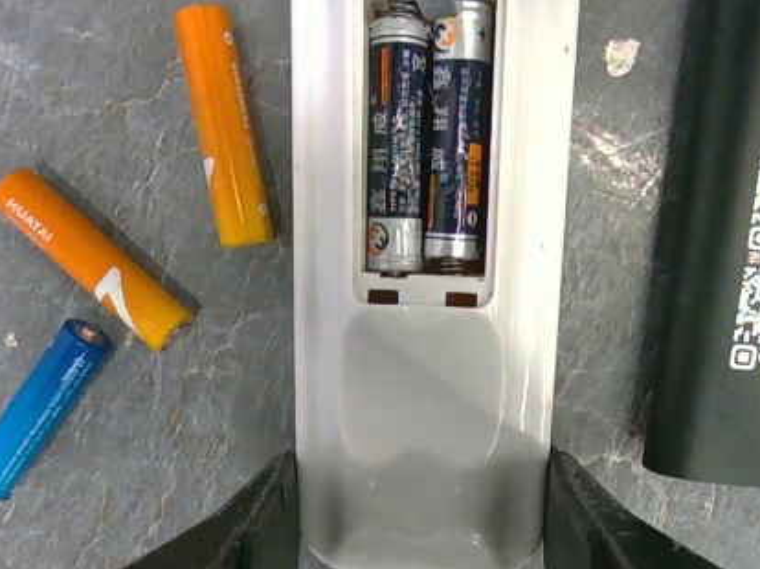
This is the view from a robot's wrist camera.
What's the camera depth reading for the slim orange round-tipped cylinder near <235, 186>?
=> Close to 0.134 metres.
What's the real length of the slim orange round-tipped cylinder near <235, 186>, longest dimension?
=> It comes to about 0.043 metres.
